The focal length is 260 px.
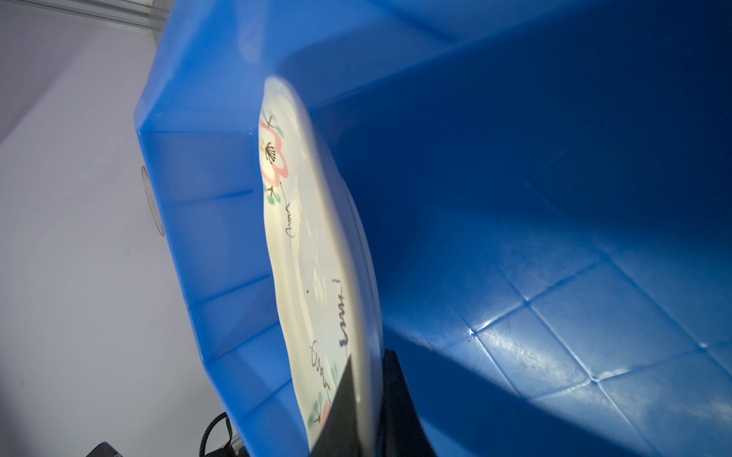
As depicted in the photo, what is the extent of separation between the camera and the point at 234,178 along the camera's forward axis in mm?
271

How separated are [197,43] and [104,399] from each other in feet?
2.65

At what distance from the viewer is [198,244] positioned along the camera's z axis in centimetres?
25.5

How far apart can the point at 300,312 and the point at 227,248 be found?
0.18 m

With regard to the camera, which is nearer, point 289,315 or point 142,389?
point 289,315

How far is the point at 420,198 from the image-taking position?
14.8 cm

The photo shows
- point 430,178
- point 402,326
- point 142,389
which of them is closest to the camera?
point 430,178

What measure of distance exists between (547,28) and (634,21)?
0.02 meters

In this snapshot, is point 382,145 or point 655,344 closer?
point 655,344

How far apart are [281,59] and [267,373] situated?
0.25 m

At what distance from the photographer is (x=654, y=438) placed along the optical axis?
0.10m

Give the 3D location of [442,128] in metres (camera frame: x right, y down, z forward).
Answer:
(0.036, -0.043, 0.129)

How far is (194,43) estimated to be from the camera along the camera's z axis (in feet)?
0.30

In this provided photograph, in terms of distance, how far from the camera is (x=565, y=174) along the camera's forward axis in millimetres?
99

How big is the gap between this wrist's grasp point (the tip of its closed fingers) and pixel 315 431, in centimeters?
8.1

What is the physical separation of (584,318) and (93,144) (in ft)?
2.51

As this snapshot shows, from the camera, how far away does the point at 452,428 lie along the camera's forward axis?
0.17 metres

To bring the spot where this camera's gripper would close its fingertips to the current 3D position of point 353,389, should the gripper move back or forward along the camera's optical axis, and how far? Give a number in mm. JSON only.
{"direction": "back", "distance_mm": 24}

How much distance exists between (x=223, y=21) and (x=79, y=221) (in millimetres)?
670

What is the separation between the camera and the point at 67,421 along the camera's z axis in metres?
0.52

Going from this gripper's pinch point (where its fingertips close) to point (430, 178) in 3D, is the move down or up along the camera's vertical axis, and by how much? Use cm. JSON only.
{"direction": "up", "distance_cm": 7.2}

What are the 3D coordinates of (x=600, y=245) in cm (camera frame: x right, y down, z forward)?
(8.6, 0.9, 9.6)

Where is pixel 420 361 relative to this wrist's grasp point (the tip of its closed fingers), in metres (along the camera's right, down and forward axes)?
(0.035, 0.040, 0.081)

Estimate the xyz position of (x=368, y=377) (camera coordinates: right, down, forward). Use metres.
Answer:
(0.000, 0.040, 0.069)

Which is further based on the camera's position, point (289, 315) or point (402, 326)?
point (402, 326)

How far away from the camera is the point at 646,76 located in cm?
7.9

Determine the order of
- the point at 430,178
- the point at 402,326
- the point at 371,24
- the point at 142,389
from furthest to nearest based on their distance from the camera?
the point at 142,389, the point at 402,326, the point at 430,178, the point at 371,24
